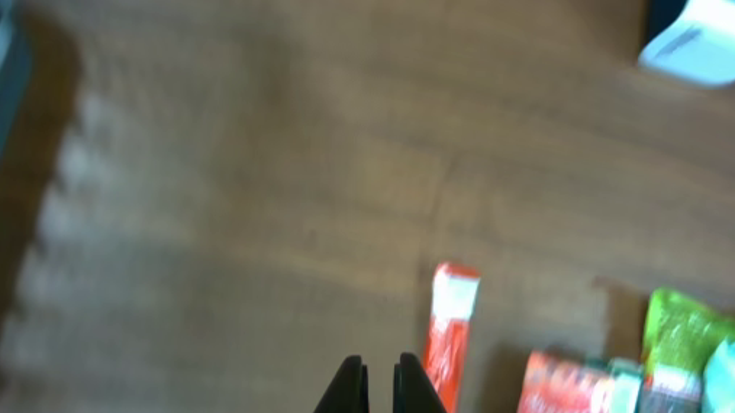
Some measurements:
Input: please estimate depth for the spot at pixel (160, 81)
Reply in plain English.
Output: Its depth is about 29.7 centimetres.
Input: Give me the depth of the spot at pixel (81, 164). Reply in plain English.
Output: I'd say 28.2 centimetres.
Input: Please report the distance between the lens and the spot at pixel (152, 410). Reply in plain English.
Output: It's roughly 27.0 centimetres from the lens.
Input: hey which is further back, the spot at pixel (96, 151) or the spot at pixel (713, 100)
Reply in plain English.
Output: Farther: the spot at pixel (713, 100)
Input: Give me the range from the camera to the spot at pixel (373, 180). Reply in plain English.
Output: Approximately 31.2 centimetres.
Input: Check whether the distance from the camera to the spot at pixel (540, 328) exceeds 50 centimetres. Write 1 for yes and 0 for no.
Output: 0
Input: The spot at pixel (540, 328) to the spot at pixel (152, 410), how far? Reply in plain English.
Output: Around 24.8 centimetres, point to point.
